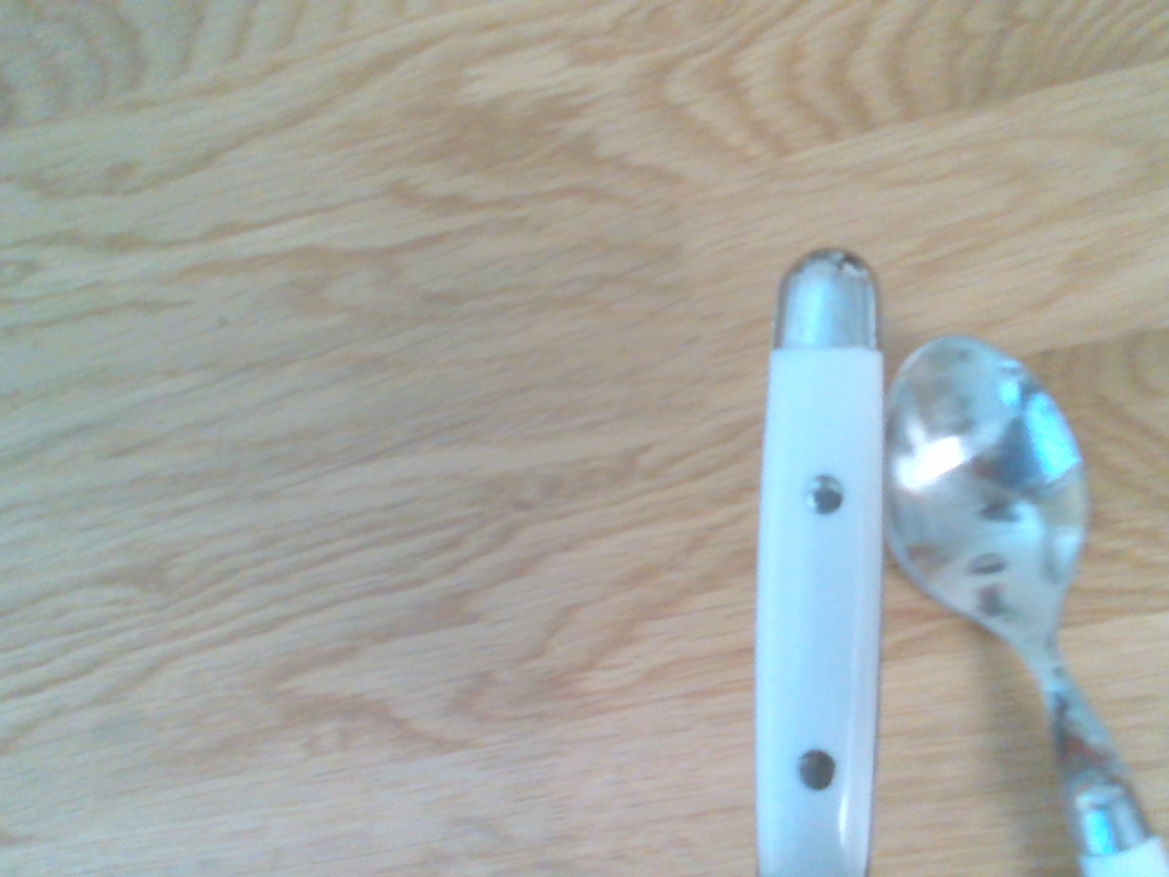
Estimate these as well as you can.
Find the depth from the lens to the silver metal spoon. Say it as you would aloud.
nineteen centimetres

